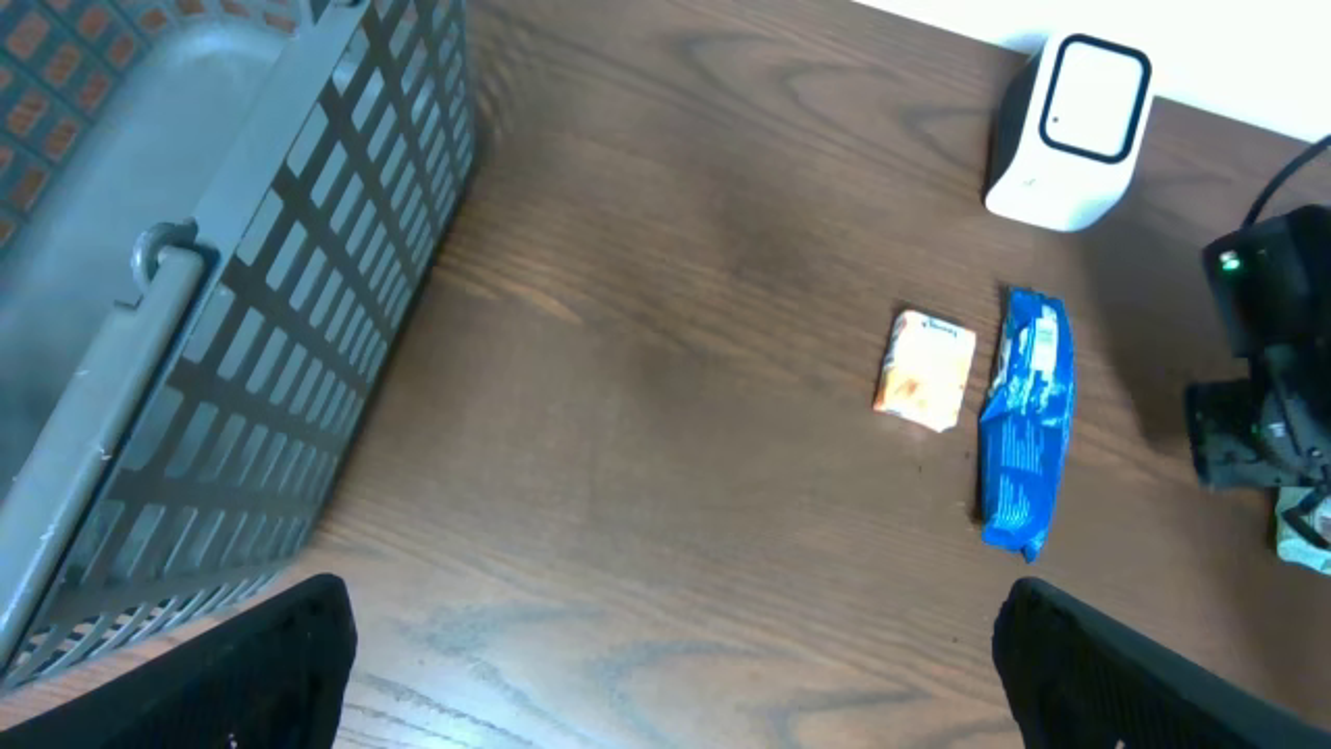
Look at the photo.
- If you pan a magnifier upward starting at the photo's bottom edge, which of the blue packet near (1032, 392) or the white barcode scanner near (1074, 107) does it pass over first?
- the blue packet
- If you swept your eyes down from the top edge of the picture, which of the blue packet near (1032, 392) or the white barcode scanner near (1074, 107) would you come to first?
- the white barcode scanner
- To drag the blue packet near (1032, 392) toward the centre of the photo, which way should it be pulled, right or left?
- left
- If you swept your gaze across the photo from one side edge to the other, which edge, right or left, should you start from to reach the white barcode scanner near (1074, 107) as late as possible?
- left
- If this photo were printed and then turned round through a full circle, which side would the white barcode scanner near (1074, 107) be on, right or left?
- right
